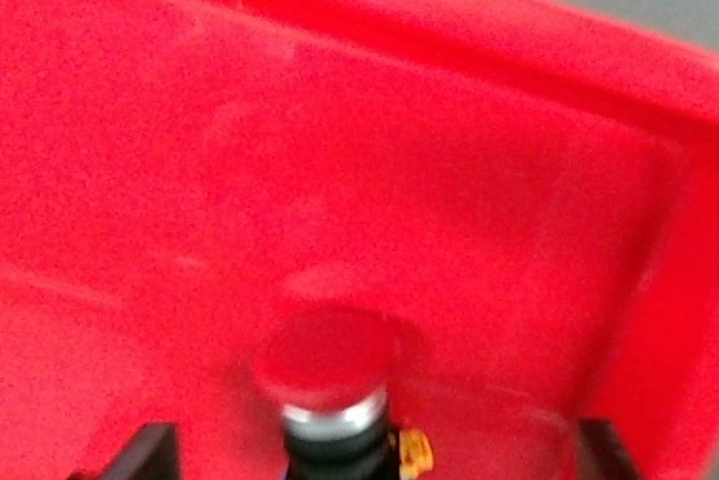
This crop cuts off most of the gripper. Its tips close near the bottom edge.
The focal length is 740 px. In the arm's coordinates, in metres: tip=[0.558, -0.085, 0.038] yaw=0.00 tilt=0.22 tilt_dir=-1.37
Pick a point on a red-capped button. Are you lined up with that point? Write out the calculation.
Red-capped button: at (330, 357)
Going straight down, the gripper lands at: (381, 406)
Error right in the picture ≈ -0.013 m
Error up in the picture ≈ 0.009 m
Picture right, in the arm's axes = (cos(yaw), sin(yaw)) = (cos(0.00), sin(0.00)) = (1.000, 0.000)
Picture up, in the arm's axes = (-sin(yaw), cos(yaw)) = (0.000, 1.000)
Move = error right · picture right + error up · picture up = -0.013 · (1.000, 0.000) + 0.009 · (0.000, 1.000) = (-0.013, 0.009) m
Goal = tip + move = (0.558, -0.085) + (-0.013, 0.009) = (0.545, -0.076) m
Length of the move = √((-0.013)² + 0.009²) = 0.016 m
Lined up (within 0.02 m)? 0.016 < 0.02, so yes
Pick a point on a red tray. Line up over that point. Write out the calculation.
Red tray: at (139, 115)
Going straight down, the gripper lands at: (381, 406)
Error right in the picture ≈ -0.058 m
Error up in the picture ≈ 0.074 m
Picture right, in the arm's axes = (cos(yaw), sin(yaw)) = (cos(0.00), sin(0.00)) = (1.000, 0.000)
Picture up, in the arm's axes = (-sin(yaw), cos(yaw)) = (0.000, 1.000)
Move = error right · picture right + error up · picture up = -0.058 · (1.000, 0.000) + 0.074 · (0.000, 1.000) = (-0.058, 0.074) m
Goal = tip + move = (0.558, -0.085) + (-0.058, 0.074) = (0.500, -0.011) m
Length of the move = √((-0.058)² + 0.074²) = 0.094 m
Lined up before the move (within 0.02 m)? 0.094 ≥ 0.02, so no
